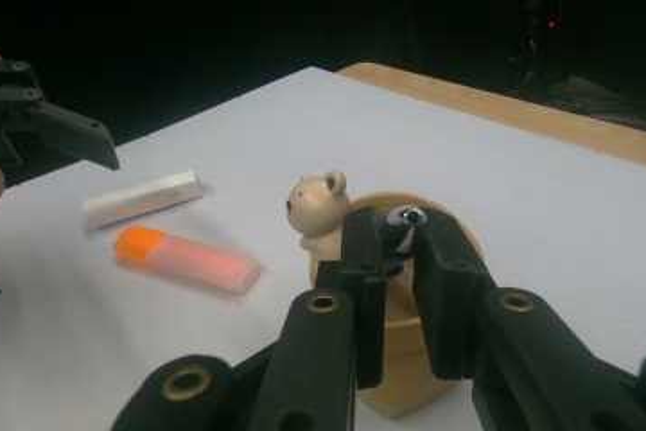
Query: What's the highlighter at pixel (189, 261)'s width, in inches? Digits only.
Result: 1.1
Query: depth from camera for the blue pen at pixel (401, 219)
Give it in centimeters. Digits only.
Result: 9.8
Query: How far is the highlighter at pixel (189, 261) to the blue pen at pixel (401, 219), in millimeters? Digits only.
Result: 206
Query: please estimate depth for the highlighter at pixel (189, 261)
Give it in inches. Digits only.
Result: 10.3
